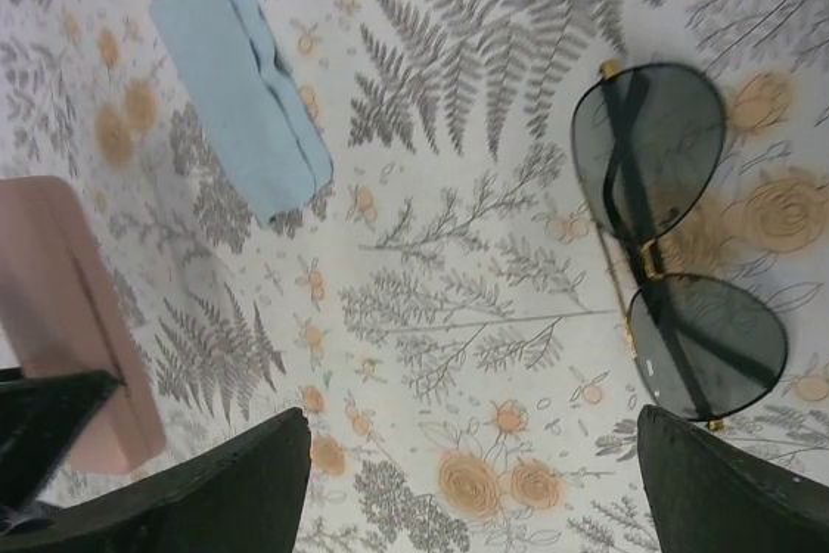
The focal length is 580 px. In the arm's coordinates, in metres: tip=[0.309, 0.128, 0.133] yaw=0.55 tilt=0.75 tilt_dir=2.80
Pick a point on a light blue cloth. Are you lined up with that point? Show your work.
Light blue cloth: at (263, 137)
Spot straight below the gripper: (617, 317)
Gap right in the image ≈ -0.201 m
Gap up in the image ≈ 0.078 m
Image right, in the arm's axes = (cos(yaw), sin(yaw)) = (cos(0.55), sin(0.55)) = (0.853, 0.523)
Image up, in the arm's axes = (-sin(yaw), cos(yaw)) = (-0.523, 0.853)
Move = gap right · image right + gap up · image up = -0.201 · (0.853, 0.523) + 0.078 · (-0.523, 0.853) = (-0.212, -0.039) m
Target = tip + move = (0.309, 0.128) + (-0.212, -0.039) = (0.097, 0.089) m
Length of the move = √((-0.212)² + (-0.039)²) = 0.216 m
Lined up (within 0.02 m)? 0.216 ≥ 0.02, so no
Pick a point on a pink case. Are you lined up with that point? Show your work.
Pink case: at (61, 317)
Spot straight below the gripper: (617, 317)
Gap right in the image ≈ -0.258 m
Gap up in the image ≈ -0.010 m
Image right, in the arm's axes = (cos(yaw), sin(yaw)) = (cos(0.55), sin(0.55)) = (0.853, 0.523)
Image up, in the arm's axes = (-sin(yaw), cos(yaw)) = (-0.523, 0.853)
Move = gap right · image right + gap up · image up = -0.258 · (0.853, 0.523) + (-0.010) · (-0.523, 0.853) = (-0.215, -0.143) m
Target = tip + move = (0.309, 0.128) + (-0.215, -0.143) = (0.094, -0.015) m
Length of the move = √((-0.215)² + (-0.143)²) = 0.258 m
Lined up (within 0.02 m)? 0.258 ≥ 0.02, so no
